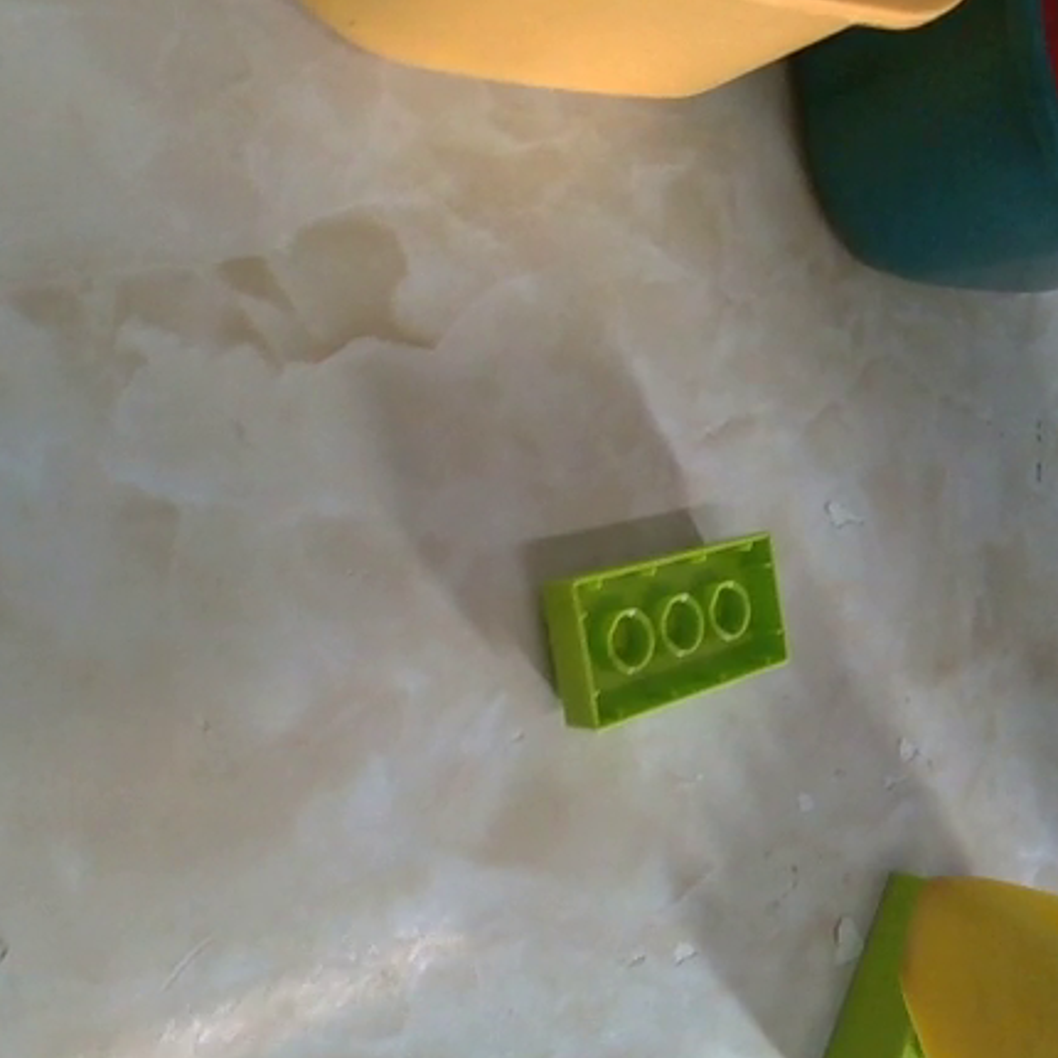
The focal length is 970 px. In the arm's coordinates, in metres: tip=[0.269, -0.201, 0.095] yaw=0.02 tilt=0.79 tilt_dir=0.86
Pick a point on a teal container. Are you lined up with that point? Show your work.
Teal container: pixel (953, 178)
Spot straight below the gripper: (146, 815)
Gap right in the picture: about 0.174 m
Gap up in the picture: about 0.143 m
Picture right, in the arm's axes = (cos(yaw), sin(yaw)) = (cos(0.02), sin(0.02)) = (1.000, 0.020)
Picture up, in the arm's axes = (-sin(yaw), cos(yaw)) = (-0.020, 1.000)
Move = gap right * picture right + gap up * picture up = 0.174 * (1.000, 0.020) + 0.143 * (-0.020, 1.000) = (0.171, 0.146) m
New position = tip + move = (0.269, -0.201) + (0.171, 0.146) = (0.440, -0.055) m
Length of the move = sqrt(0.171^2 + 0.146^2) = 0.225 m
Lined up (within 0.02 m)? 0.225 >= 0.02, so no
